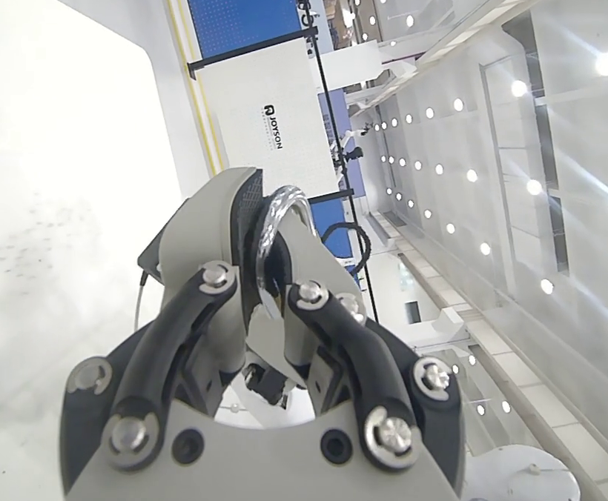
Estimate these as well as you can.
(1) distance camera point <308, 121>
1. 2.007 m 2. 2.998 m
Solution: 2
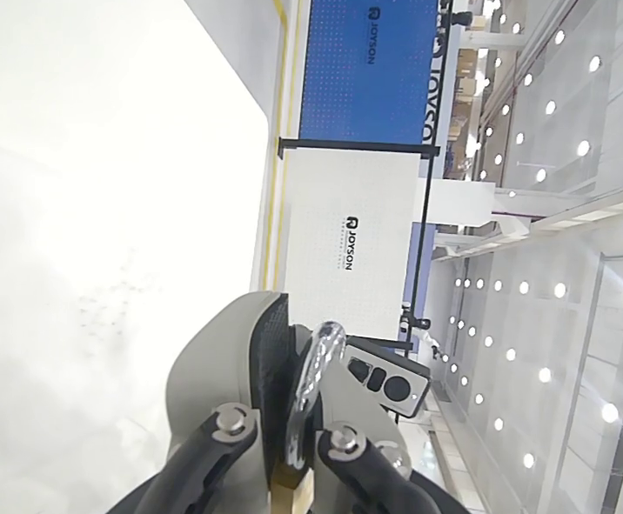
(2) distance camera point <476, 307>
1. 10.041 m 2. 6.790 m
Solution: 2
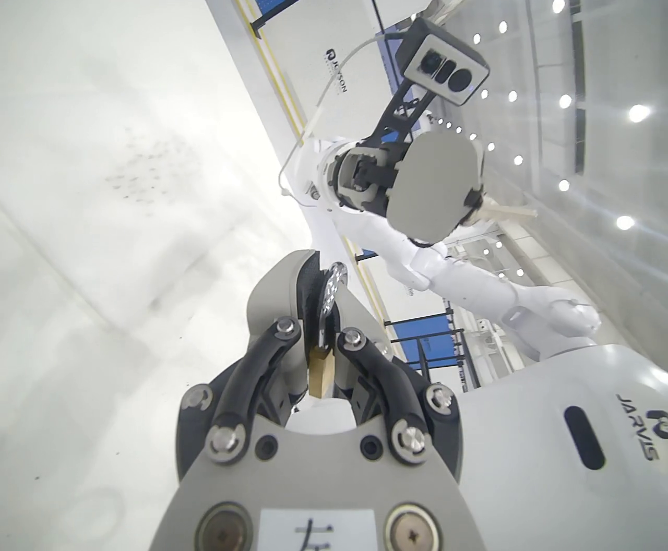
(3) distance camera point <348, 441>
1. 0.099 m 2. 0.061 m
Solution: 2
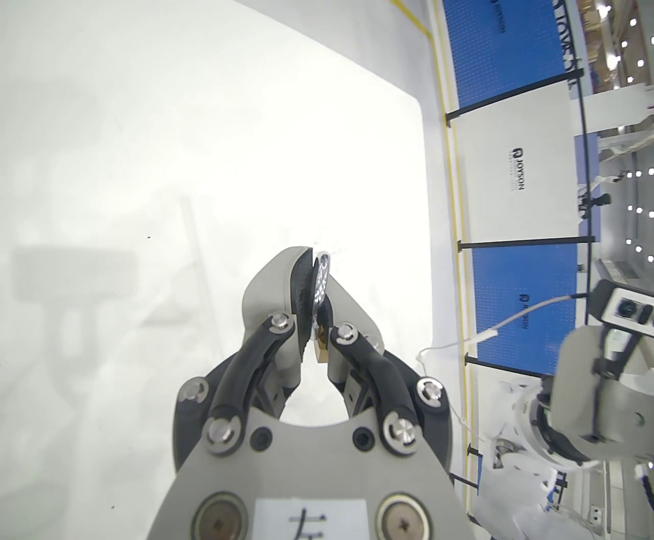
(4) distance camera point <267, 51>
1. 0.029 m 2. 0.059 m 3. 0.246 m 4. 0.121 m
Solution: 3
